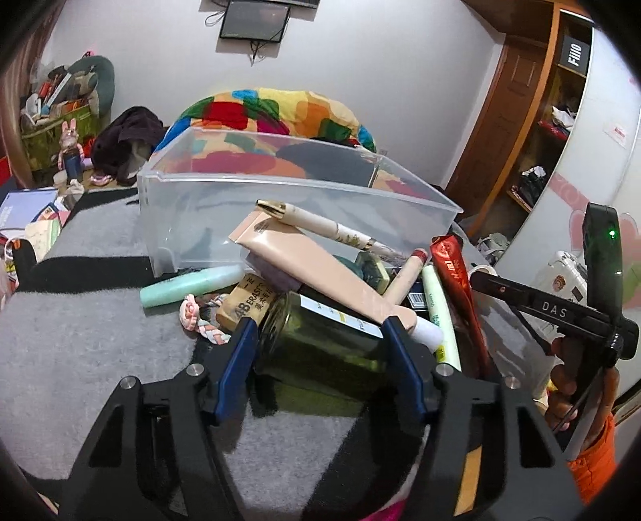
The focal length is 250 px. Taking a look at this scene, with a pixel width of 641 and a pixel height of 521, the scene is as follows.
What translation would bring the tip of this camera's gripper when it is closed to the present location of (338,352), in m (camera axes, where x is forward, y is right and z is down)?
(-0.034, 0.007, 0.004)

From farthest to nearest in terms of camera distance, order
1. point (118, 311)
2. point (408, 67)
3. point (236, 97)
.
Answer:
point (408, 67)
point (236, 97)
point (118, 311)

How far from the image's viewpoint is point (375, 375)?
0.330 feet

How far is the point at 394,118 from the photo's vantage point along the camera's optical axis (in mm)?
1746

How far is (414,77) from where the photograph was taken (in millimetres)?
1480

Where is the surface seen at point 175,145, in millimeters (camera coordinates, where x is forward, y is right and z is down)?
(157, -116, -91)

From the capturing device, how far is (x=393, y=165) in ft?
0.969

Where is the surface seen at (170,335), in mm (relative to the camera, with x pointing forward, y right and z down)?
(118, -87, 44)

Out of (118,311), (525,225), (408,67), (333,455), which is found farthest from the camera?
(408,67)

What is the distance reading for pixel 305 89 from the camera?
143.4 cm

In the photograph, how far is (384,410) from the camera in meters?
0.112

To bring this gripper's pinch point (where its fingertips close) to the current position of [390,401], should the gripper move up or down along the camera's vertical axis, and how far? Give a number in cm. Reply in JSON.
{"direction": "down", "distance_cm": 4.5}

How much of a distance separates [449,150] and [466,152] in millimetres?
193

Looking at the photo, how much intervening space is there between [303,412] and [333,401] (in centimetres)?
1.7

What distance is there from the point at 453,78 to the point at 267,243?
2405 millimetres

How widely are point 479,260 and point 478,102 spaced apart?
2426mm

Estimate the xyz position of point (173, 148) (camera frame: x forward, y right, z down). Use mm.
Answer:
(153, -115, -86)

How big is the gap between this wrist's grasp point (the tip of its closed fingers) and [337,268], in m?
0.033

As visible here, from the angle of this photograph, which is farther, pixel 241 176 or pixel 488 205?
pixel 488 205

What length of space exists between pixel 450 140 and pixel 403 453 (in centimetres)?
259.7

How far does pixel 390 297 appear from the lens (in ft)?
0.536

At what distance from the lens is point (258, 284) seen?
0.148 meters

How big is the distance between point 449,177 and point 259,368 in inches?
107.54

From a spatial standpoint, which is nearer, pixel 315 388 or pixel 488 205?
pixel 315 388

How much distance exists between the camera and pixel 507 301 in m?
0.159

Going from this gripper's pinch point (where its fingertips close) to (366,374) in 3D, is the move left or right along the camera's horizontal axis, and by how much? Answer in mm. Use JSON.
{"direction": "right", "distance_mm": 20}
